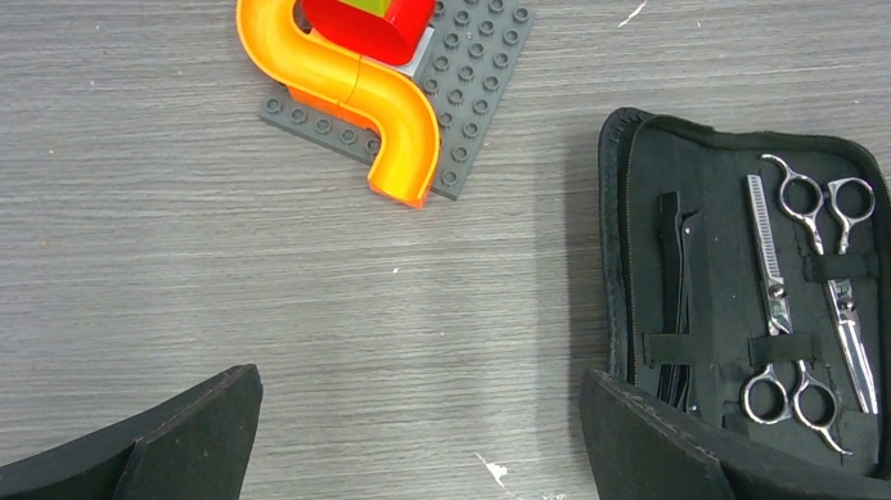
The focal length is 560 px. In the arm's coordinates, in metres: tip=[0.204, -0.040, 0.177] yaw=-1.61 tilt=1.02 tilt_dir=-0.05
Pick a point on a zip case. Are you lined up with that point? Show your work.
Zip case: pixel (733, 305)
Where the gripper would land, going straight down: (416, 384)
Gap right in the image ≈ 0.182 m
Gap up in the image ≈ 0.045 m
Image right, in the arm's axes = (cos(yaw), sin(yaw)) = (cos(-1.61), sin(-1.61)) = (-0.039, -0.999)
Image up, in the arm's axes = (-sin(yaw), cos(yaw)) = (0.999, -0.039)
Move = gap right * image right + gap up * image up = 0.182 * (-0.039, -0.999) + 0.045 * (0.999, -0.039) = (0.038, -0.184) m
Target = tip + move = (0.204, -0.040) + (0.038, -0.184) = (0.242, -0.224) m
Distance to move = sqrt(0.038^2 + (-0.184)^2) = 0.188 m
Lined up (within 0.02 m)? 0.188 >= 0.02, so no
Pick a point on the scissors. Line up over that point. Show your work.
Scissors: pixel (842, 305)
Where the gripper would land, going straight down: (416, 384)
Gap right in the image ≈ 0.243 m
Gap up in the image ≈ 0.045 m
Image right, in the arm's axes = (cos(yaw), sin(yaw)) = (cos(-1.61), sin(-1.61)) = (-0.039, -0.999)
Image up, in the arm's axes = (-sin(yaw), cos(yaw)) = (0.999, -0.039)
Move = gap right * image right + gap up * image up = 0.243 * (-0.039, -0.999) + 0.045 * (0.999, -0.039) = (0.035, -0.245) m
Target = tip + move = (0.204, -0.040) + (0.035, -0.245) = (0.239, -0.285) m
Distance to move = sqrt(0.035^2 + (-0.245)^2) = 0.247 m
Lined up already (within 0.02 m)? 0.247 >= 0.02, so no
